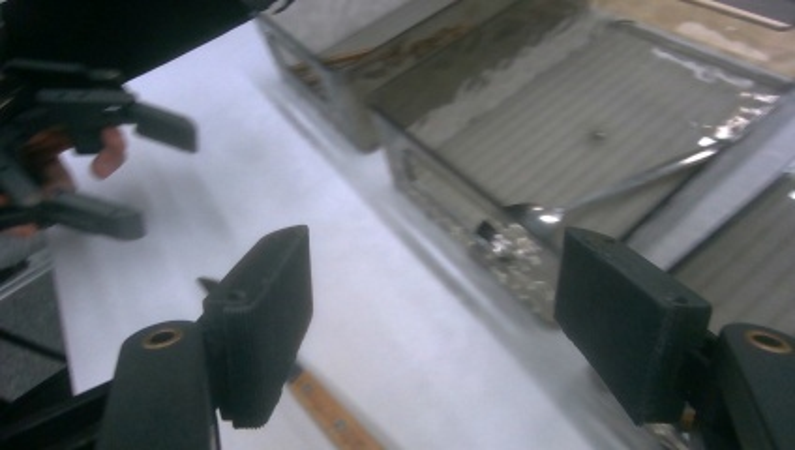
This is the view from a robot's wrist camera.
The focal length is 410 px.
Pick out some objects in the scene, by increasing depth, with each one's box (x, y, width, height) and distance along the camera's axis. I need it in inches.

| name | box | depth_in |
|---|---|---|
| wooden handle | [289, 368, 93, 82] | 7.9 |
| silver metal spoon | [504, 92, 274, 154] | 10.1 |

